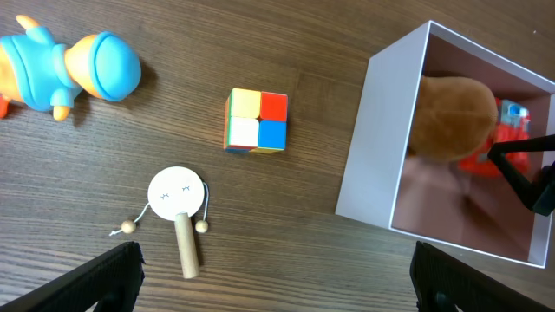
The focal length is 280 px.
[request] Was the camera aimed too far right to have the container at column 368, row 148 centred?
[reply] No.
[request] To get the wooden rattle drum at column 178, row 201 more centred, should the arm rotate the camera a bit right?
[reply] No.
